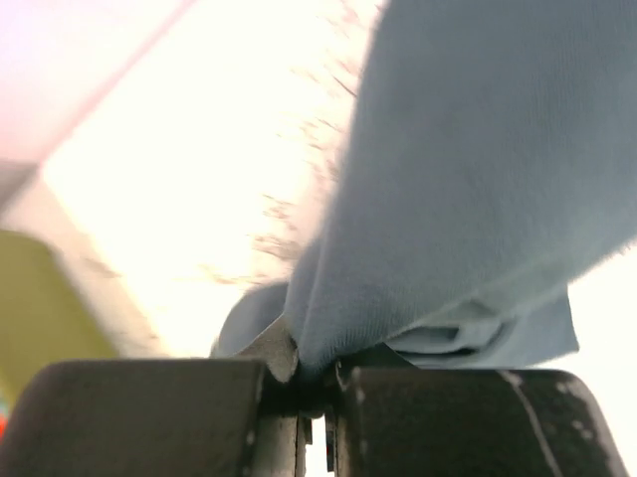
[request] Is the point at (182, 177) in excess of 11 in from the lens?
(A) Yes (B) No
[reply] (A) Yes
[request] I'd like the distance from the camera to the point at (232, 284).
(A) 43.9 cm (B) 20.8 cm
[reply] (A) 43.9 cm
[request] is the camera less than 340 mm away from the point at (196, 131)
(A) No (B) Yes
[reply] (A) No
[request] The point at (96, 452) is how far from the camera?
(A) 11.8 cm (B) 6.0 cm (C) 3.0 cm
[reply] (C) 3.0 cm
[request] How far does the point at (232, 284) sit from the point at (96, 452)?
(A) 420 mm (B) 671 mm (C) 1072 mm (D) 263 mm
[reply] (A) 420 mm
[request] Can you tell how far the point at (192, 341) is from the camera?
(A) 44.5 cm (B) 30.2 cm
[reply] (A) 44.5 cm
